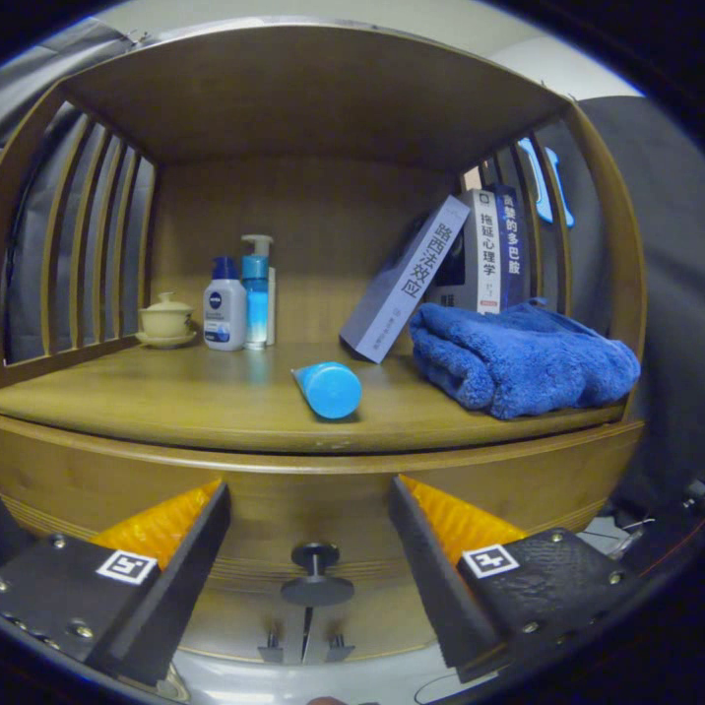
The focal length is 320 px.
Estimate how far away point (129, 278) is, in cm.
43.9
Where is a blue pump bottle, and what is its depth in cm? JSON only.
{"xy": [258, 292], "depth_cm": 43.1}
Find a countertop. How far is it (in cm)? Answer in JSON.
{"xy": [184, 401], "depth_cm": 20.9}
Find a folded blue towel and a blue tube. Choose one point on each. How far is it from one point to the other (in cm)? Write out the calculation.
Folded blue towel: at (520, 360), depth ≈ 17.1 cm
Blue tube: at (328, 390), depth ≈ 17.6 cm
Difference across the image ≈ 12.2 cm
Depth difference = 17.6 - 17.1 = 0.5 cm
Total distance = sqrt(difference across the image^2 + depth difference^2) = sqrt(12.2^2 + 0.5^2) = 12.2 cm
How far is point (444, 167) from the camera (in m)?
0.432
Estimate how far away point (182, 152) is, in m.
0.391
